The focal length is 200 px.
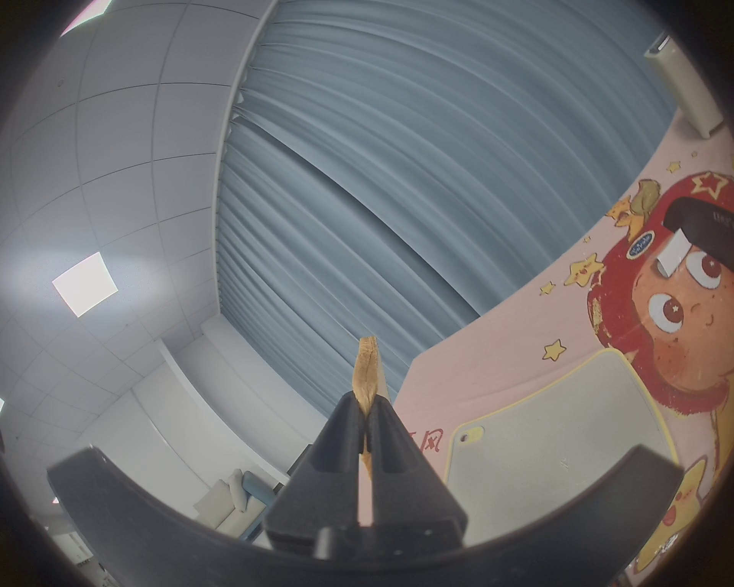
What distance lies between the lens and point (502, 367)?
279mm

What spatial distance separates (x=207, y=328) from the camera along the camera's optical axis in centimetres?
285.5

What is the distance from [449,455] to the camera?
0.228 meters

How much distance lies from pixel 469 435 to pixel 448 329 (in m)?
0.910

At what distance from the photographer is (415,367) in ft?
1.914

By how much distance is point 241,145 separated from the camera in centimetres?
117.2

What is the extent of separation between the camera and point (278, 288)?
172.8 centimetres

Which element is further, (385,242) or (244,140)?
(244,140)

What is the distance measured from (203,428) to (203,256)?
2.497m

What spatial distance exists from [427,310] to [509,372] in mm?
840

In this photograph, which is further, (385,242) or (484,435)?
(385,242)

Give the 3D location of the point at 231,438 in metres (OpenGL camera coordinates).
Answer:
(-1.764, -1.900, -1.930)

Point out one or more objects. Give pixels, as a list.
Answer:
- bread (369, 370)

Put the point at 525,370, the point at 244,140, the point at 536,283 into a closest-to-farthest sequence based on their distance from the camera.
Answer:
the point at 525,370 < the point at 536,283 < the point at 244,140

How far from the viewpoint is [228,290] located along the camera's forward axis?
242.7cm

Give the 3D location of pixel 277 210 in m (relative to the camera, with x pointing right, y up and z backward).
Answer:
(-0.641, 0.598, -1.297)

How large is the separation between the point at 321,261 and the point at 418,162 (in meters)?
0.846

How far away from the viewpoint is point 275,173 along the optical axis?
3.771 ft
